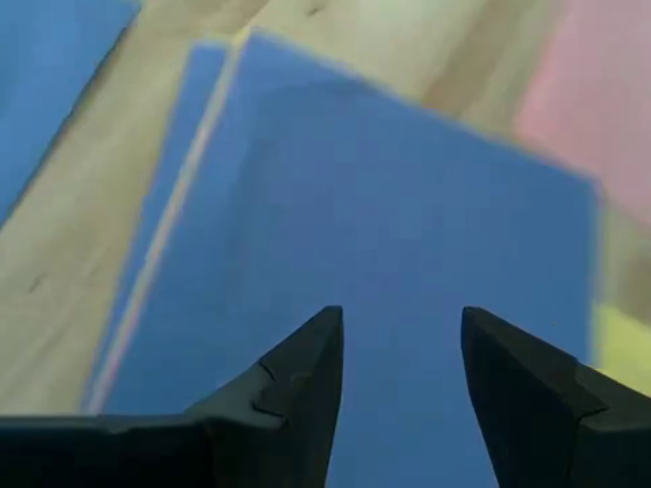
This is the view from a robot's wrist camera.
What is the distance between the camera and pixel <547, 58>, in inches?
Its depth is about 11.4 in.

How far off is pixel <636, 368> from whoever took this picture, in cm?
About 24.2 cm from the camera.

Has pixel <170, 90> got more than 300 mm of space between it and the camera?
no

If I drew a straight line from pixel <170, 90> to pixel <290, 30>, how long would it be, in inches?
It comes to 2.9 in.

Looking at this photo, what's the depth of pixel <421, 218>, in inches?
Close to 8.9 in.

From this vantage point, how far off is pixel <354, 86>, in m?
About 0.237 m.

